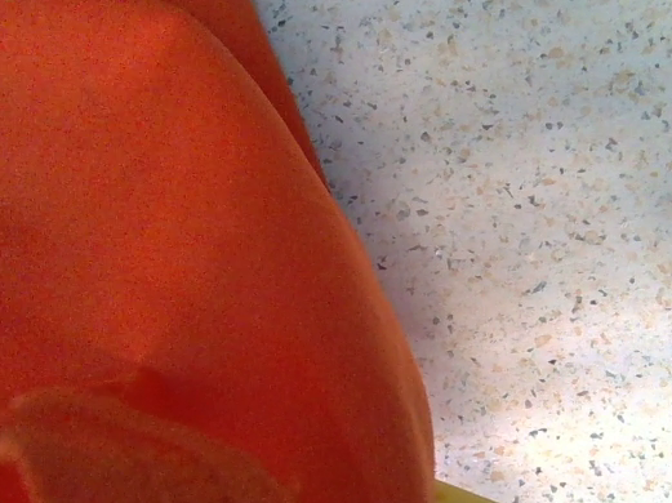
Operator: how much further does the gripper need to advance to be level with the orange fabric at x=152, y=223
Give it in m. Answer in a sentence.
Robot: Measured along the approach axis, the fingertips are short of the orange fabric at x=152, y=223 by 0.105 metres.
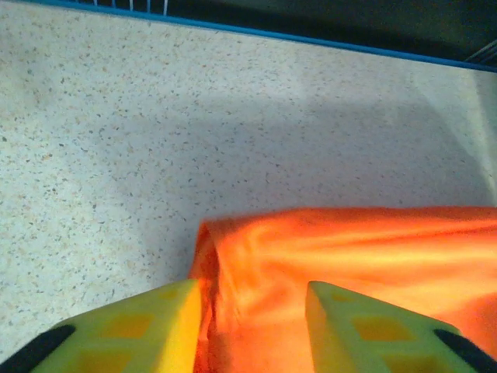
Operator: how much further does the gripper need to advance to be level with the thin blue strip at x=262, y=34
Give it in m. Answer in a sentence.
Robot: Measured along the approach axis, the fingertips are short of the thin blue strip at x=262, y=34 by 0.359 metres.
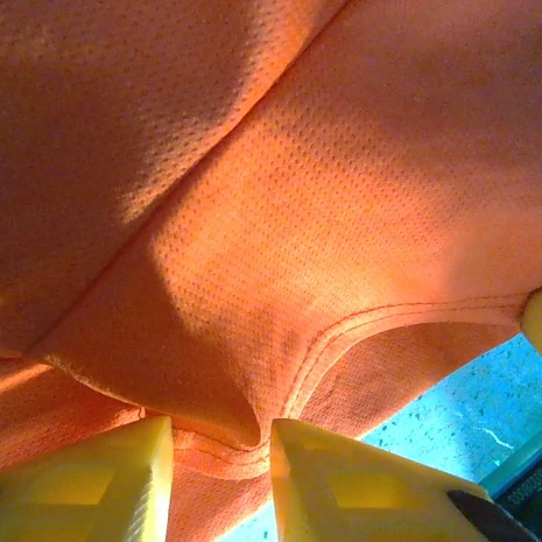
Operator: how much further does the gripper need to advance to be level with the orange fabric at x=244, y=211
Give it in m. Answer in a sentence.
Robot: Measured along the approach axis, the fingertips are short of the orange fabric at x=244, y=211 by 0.022 metres.
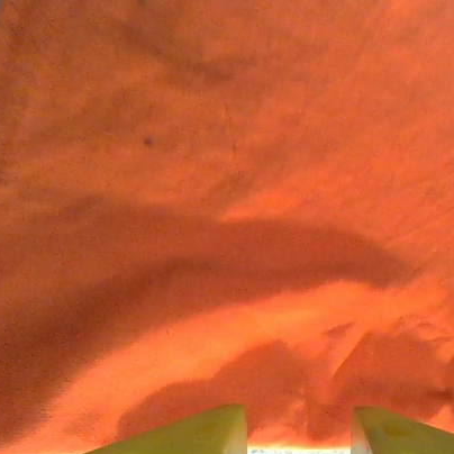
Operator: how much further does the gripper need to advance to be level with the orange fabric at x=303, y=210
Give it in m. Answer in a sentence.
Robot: Measured along the approach axis, the fingertips are short of the orange fabric at x=303, y=210 by 0.132 metres.
